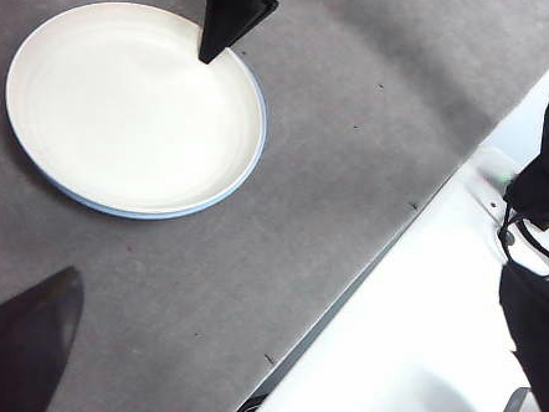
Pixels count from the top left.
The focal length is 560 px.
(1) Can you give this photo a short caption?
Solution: Plate on a grey surface
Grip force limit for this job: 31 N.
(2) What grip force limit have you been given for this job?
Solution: 31 N
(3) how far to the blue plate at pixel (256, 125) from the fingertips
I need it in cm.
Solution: about 42.9 cm
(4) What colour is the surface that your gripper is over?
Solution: The surface is grey.
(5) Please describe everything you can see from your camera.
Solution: A round, shallow white dish with a blue outer edge sits on a grey surface, with dark gripper fingers reaching in from the top and the lower left. Beyond the surface's edge is a bright white area, with dark objects and a cable at the right.
